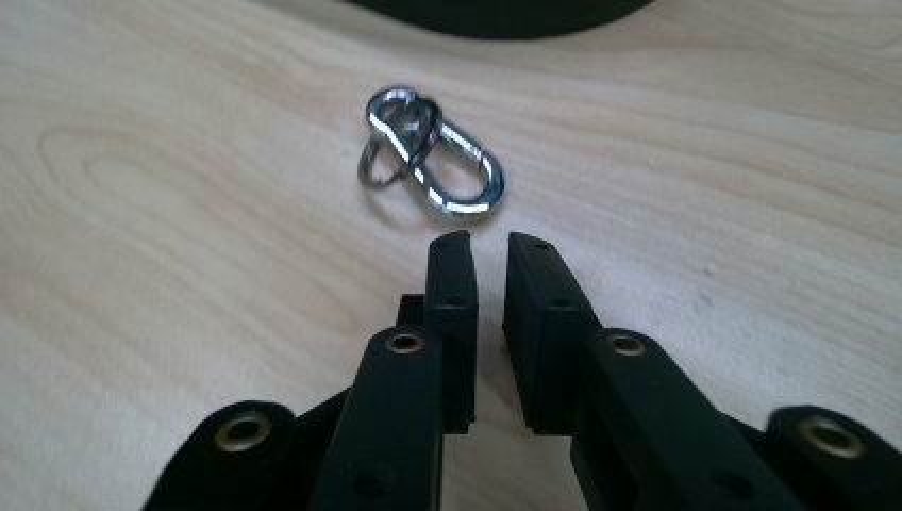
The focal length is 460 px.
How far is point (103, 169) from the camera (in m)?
0.141
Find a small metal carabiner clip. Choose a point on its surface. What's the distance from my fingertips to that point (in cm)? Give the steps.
Where the fingertips would meet: at (486, 282), depth ≈ 11.2 cm
Small metal carabiner clip: at (409, 122), depth ≈ 13.5 cm
Forward = object depth − fingertip depth = 13.5 − 11.2 = 2.3 cm
Right of the fingertips ≈ -2.1 cm
Down from the fingertips ≈ -4.5 cm
Distance = √(forward² + right² + down²) = √(2.3² + (-2.1)² + (-4.5)²) = 5.5 cm
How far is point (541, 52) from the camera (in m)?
0.148
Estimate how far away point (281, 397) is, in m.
0.112
